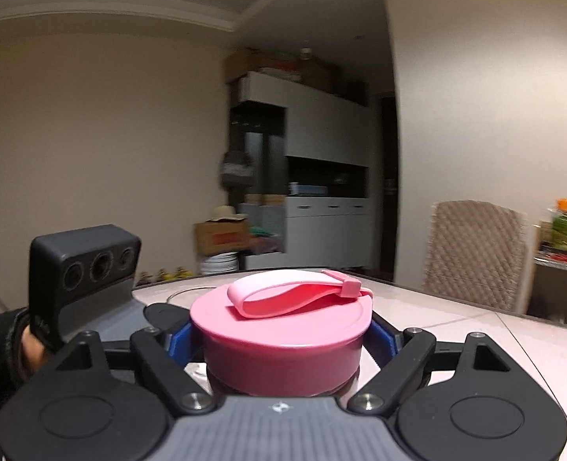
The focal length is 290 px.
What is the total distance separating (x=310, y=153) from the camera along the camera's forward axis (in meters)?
2.547

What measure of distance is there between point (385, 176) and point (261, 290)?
10.307 ft

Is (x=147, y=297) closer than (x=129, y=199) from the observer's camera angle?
Yes

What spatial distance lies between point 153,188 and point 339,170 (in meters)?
1.854

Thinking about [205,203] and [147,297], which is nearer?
[147,297]

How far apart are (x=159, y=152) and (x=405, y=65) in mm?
1812

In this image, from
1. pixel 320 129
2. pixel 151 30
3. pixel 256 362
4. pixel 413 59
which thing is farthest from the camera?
pixel 320 129

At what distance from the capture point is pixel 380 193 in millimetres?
3049

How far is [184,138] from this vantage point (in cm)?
219.0

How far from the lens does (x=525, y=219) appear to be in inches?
31.51

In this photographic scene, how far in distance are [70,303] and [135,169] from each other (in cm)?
216.9

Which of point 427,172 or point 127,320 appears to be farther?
point 427,172

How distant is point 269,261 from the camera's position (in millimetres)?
2404

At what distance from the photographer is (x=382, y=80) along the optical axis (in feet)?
8.824

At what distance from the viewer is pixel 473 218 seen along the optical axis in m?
0.968

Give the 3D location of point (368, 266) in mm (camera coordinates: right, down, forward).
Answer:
(939, 388, 3142)

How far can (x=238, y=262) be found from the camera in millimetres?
2299

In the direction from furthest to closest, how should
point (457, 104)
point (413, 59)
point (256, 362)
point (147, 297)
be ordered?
1. point (413, 59)
2. point (457, 104)
3. point (147, 297)
4. point (256, 362)

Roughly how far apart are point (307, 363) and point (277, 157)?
8.086 feet

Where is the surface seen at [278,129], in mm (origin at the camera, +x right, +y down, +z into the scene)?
(-41, -869, 2423)

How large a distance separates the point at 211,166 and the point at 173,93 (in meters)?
0.716

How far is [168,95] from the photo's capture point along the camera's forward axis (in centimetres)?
205.4

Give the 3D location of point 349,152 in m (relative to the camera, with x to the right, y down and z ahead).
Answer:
(0.663, -0.789, 2.828)
